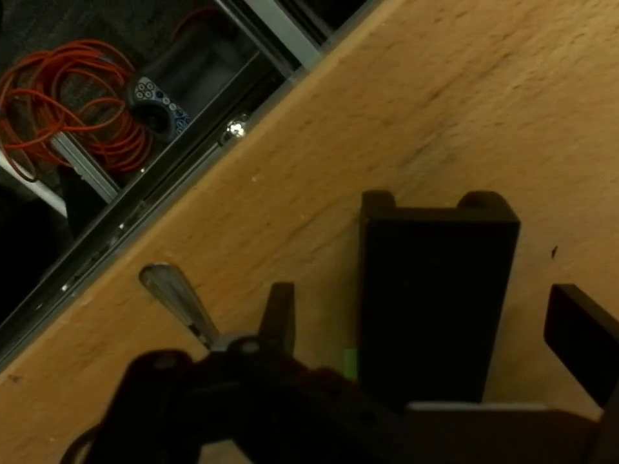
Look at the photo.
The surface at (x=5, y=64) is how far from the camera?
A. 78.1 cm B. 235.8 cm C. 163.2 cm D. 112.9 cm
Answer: D
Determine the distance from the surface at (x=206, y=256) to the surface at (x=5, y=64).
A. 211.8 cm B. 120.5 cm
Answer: B
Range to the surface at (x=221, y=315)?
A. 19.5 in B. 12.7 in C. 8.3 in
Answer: C
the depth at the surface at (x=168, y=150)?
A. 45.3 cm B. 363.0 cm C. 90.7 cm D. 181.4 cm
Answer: A
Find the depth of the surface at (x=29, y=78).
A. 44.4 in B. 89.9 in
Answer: A
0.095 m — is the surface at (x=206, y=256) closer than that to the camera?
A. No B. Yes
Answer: A
